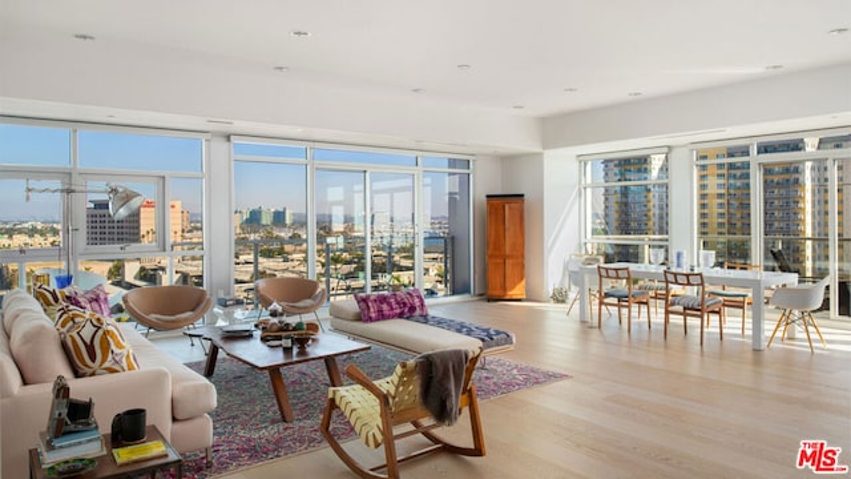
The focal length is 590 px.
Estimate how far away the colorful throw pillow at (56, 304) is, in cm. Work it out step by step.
Edge pixels: (35, 285), (55, 319)
Actual size: about 30.6 cm
Apparent size = sqrt((55 - 35)^2 + (319 - 285)^2) = 39 px
Depth = focal length * actual size / apparent size = 590 * 30.6 / 39 = 462.9 cm
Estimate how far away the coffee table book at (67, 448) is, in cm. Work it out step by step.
Edge pixels: (38, 451), (102, 439)
Actual size: about 25.8 cm
Apparent size = sqrt((102 - 38)^2 + (451 - 439)^2) = 65 px
Depth = focal length * actual size / apparent size = 590 * 25.8 / 65 = 234.2 cm
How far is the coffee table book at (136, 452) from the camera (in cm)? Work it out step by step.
Edge pixels: (113, 457), (167, 446)
Actual size: about 22.4 cm
Apparent size = sqrt((167 - 113)^2 + (457 - 446)^2) = 55 px
Depth = focal length * actual size / apparent size = 590 * 22.4 / 55 = 240.3 cm
